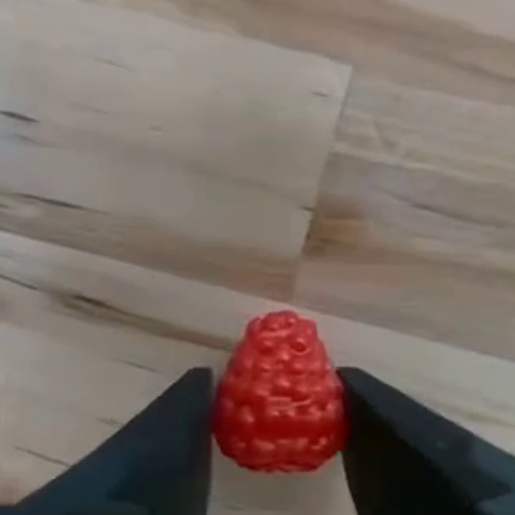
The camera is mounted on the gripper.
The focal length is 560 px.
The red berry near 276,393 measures 2 centimetres across.
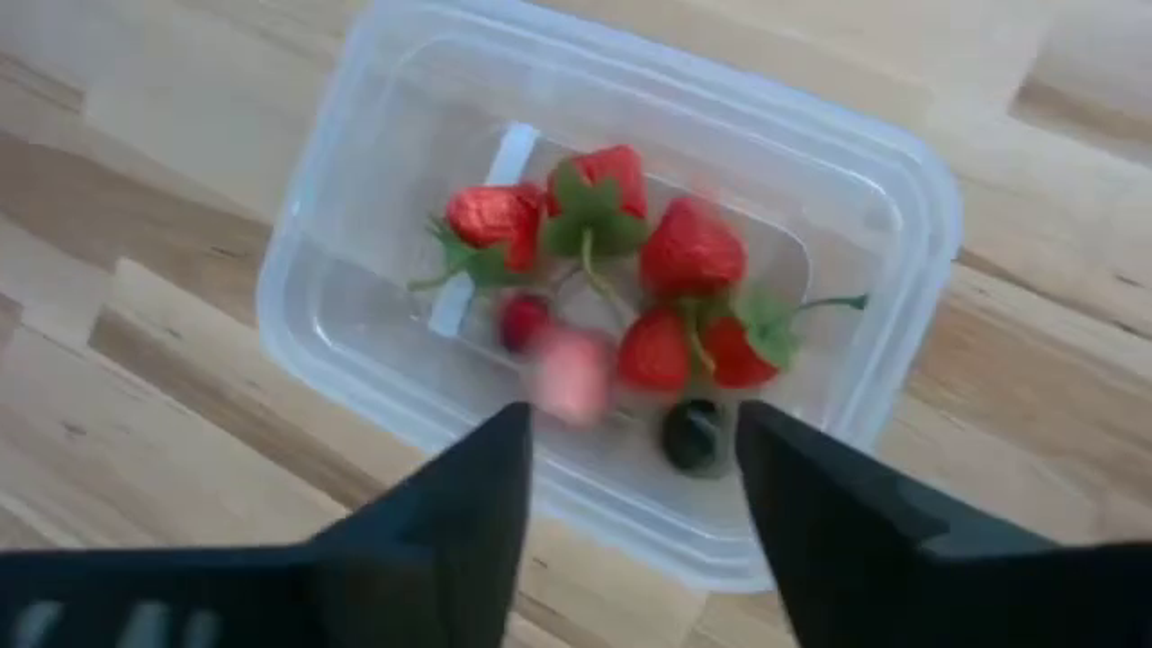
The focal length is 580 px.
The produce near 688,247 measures 3 centimetres across.
